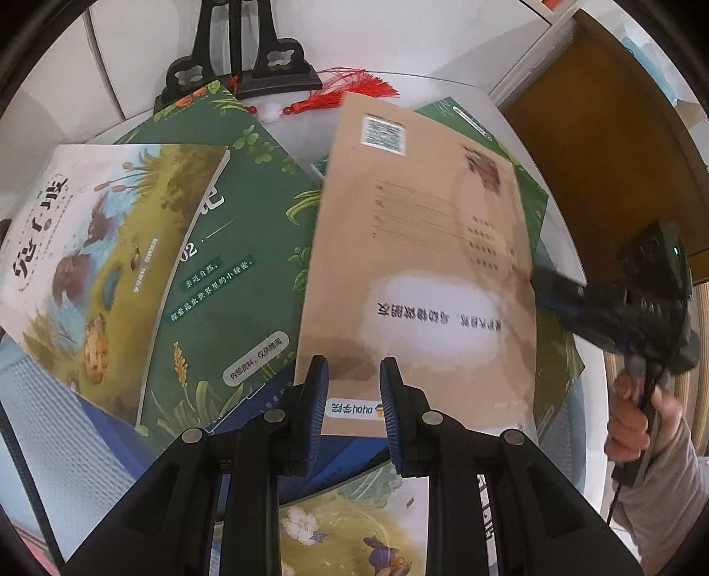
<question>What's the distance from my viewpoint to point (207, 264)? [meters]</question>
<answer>approx. 0.125 m</answer>
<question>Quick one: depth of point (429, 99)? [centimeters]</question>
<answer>approx. 22.2 cm</answer>
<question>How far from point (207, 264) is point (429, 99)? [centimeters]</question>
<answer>approx. 26.1 cm</answer>
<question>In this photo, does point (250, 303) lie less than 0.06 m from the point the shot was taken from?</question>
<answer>no</answer>
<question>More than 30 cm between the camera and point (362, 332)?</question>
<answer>no</answer>
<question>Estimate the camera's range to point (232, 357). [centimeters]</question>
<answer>approx. 11.9 cm</answer>
